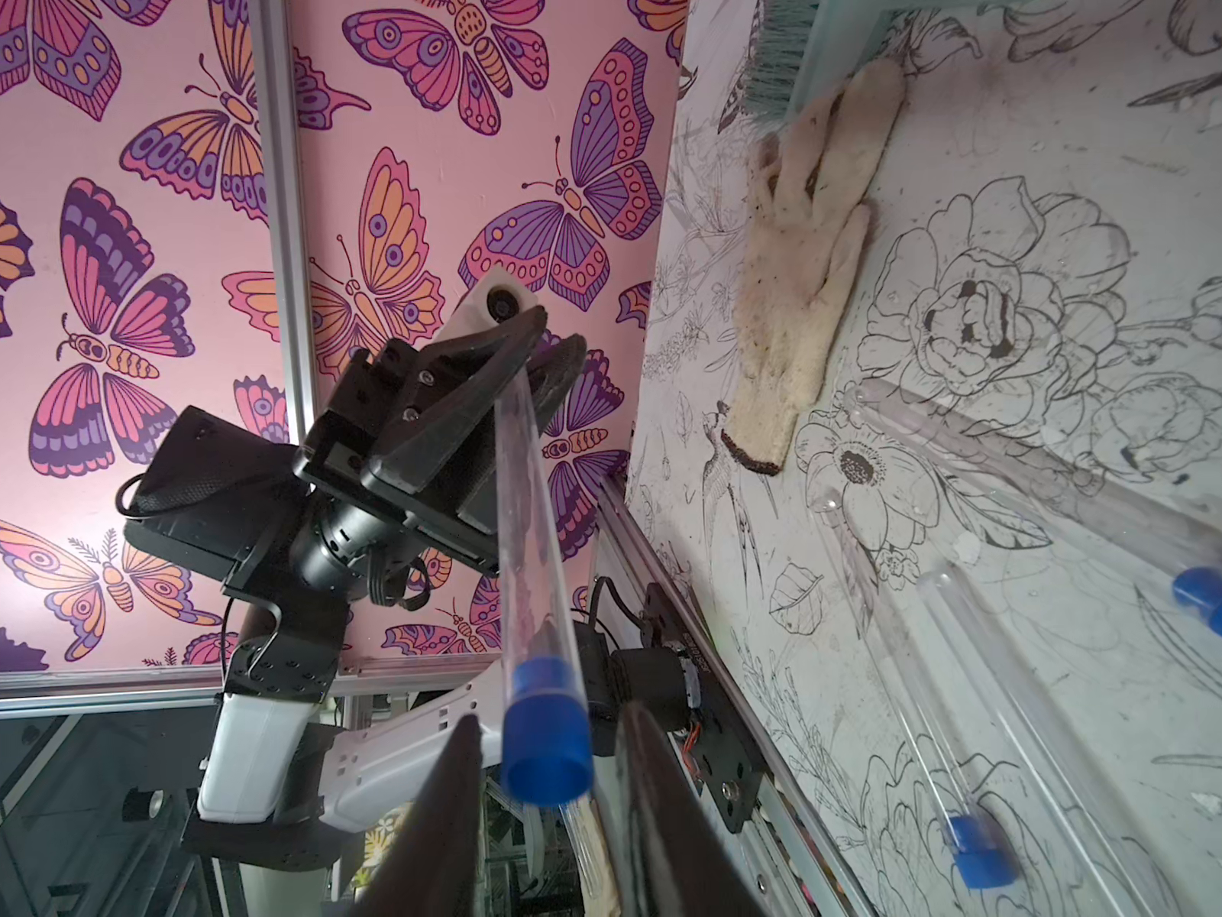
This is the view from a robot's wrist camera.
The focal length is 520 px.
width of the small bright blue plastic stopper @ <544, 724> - 1.4 cm
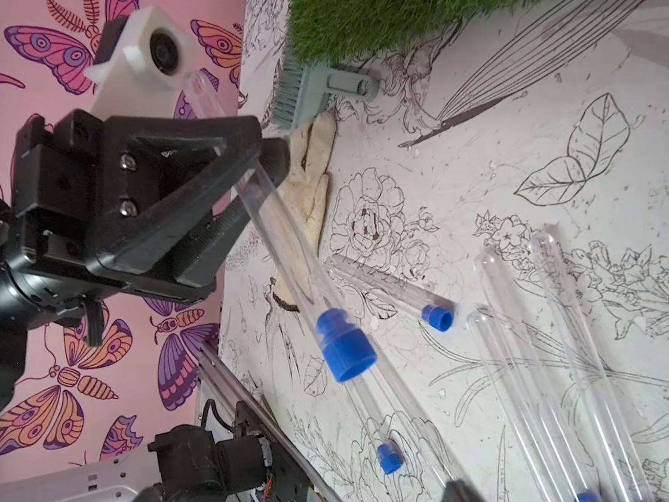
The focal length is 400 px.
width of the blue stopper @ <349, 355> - 1.4 cm
